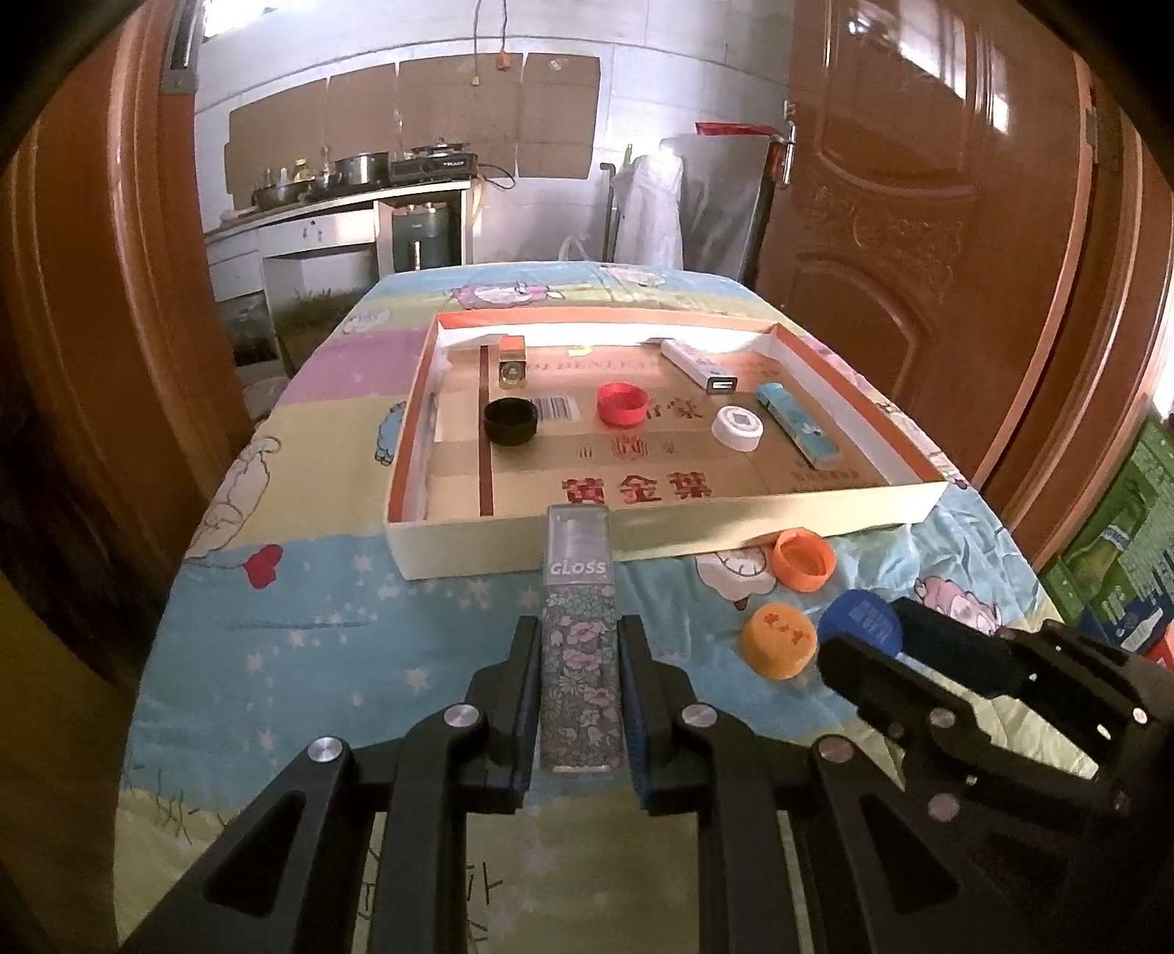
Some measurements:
the gloss box near [578, 632]_width: 1.9 centimeters
distance the gold box near [512, 362] to the tray near [514, 547]: 14.7 centimeters
distant one of the tray near [514, 547], the gold box near [512, 362]: The gold box
